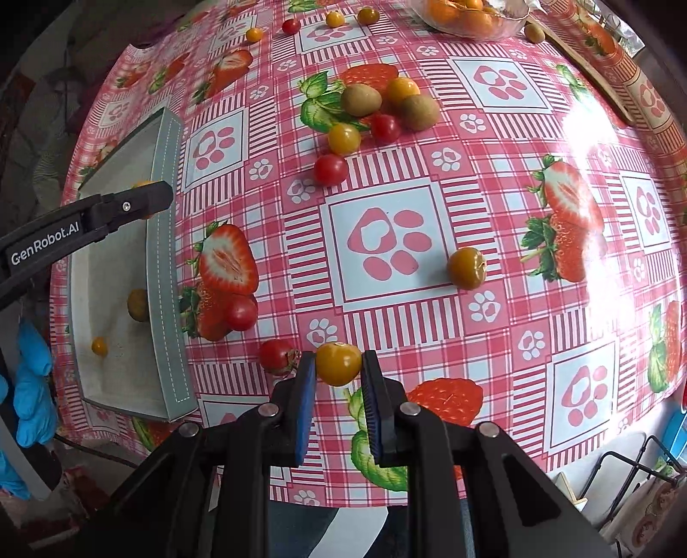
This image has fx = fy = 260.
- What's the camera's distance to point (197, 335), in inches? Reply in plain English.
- Seen from the camera, point (197, 335) lies at a depth of 7.2 in.
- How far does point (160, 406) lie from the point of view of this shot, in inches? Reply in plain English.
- The image puts point (160, 406) at a depth of 7.2 in.
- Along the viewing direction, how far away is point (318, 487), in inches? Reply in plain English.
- The distance between the lens and point (318, 487) is 5.9 in.
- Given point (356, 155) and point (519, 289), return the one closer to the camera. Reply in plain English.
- Between point (356, 155) and point (519, 289), the lens is nearest to point (519, 289).
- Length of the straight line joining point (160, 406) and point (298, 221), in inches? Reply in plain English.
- From point (160, 406) to point (298, 221) it is 7.9 in.
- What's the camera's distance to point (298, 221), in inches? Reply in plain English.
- Point (298, 221) appears at a camera distance of 6.5 in.
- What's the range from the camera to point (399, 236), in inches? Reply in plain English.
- The distance from the camera to point (399, 236) comes out to 5.9 in.
